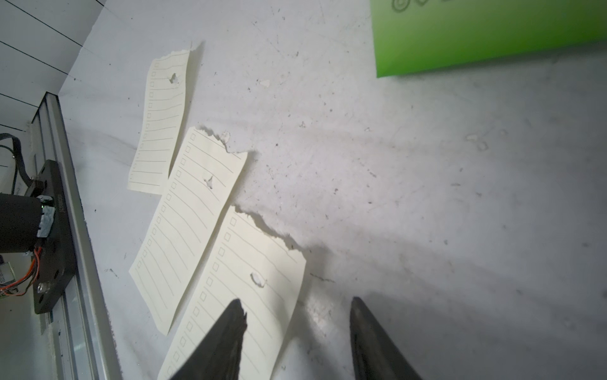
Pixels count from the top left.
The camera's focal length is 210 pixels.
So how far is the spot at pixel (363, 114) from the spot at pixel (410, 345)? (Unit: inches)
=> 3.9
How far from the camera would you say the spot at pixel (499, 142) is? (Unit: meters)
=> 0.083
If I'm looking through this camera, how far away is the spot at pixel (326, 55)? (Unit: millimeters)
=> 128
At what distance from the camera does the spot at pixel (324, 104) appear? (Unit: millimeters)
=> 122
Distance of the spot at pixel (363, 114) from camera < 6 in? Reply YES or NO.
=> YES
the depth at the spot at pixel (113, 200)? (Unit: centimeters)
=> 21.6
